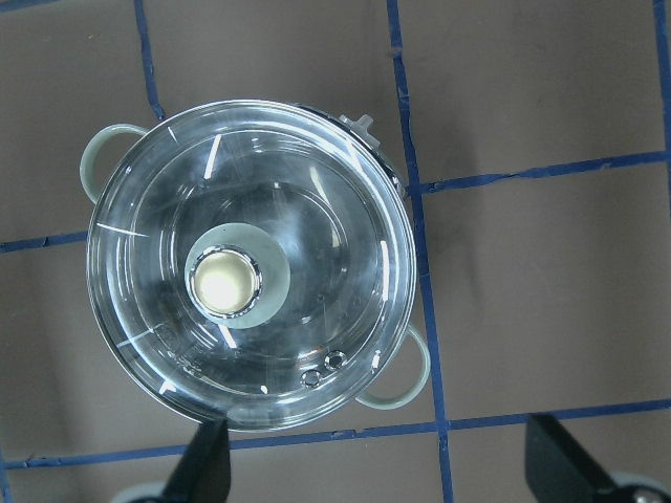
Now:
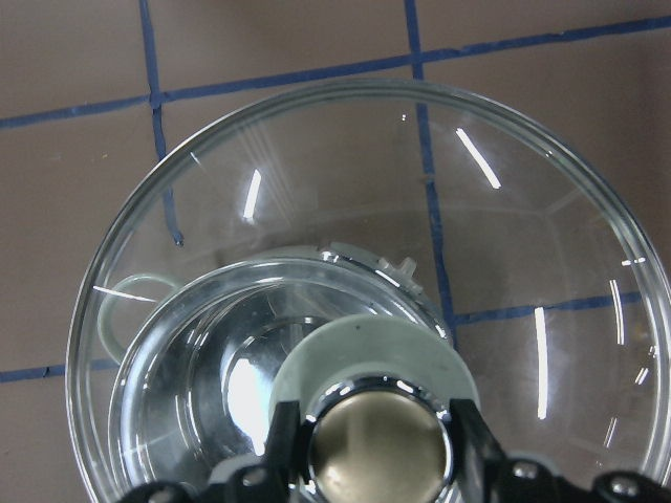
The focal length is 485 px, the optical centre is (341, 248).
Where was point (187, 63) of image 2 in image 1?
out of view
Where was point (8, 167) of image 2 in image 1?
[3, 50]
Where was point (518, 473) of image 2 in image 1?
on the gripper
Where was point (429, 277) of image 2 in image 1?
[396, 147]
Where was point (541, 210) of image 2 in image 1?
[505, 80]
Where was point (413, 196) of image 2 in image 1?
[382, 69]
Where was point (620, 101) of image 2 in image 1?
out of view
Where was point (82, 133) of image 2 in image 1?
[68, 15]
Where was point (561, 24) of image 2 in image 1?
out of view
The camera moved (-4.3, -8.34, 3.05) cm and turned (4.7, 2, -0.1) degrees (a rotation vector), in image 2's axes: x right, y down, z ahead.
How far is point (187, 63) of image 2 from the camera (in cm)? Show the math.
Same point in image 1: out of view, so can't triangulate
Estimated depth ~ 44.8 cm
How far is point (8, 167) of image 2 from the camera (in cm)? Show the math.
Same point in image 1: (3, 50)
Lens distortion: small
Without the rotation = (3, 50) rotated by (-4.7, -2, 0.1) degrees = (-12, 90)
Disparity in y = 90 - 167 = -77 px
Pixels from centre = 90 - 248 = -158 px
Depth = (focal length * move down - pixels from centre * move ahead) / disparity = (485 * (-8.34) - (-158) * 3.05) / (-77) = (-4044.9 - (-481.9)) / (-77) = -3563 / (-77) = 46.3 cm
